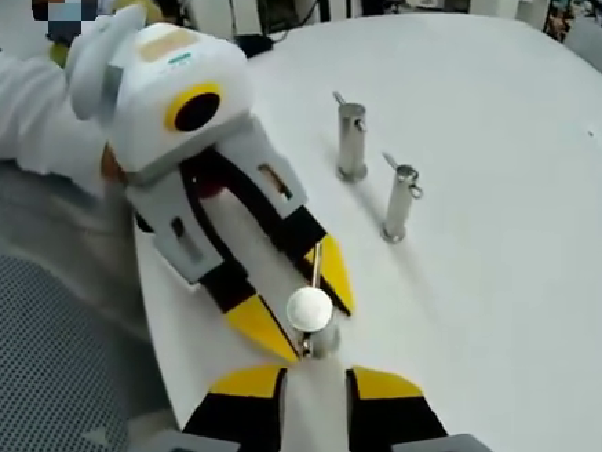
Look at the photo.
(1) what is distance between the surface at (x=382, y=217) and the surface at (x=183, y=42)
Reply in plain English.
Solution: It's about 17.4 centimetres.
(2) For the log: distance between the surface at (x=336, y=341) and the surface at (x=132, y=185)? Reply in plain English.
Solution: I'd say 13.9 centimetres.
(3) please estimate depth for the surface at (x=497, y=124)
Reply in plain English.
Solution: Close to 26.5 centimetres.
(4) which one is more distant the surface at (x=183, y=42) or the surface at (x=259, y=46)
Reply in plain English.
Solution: The surface at (x=259, y=46) sits farther back.
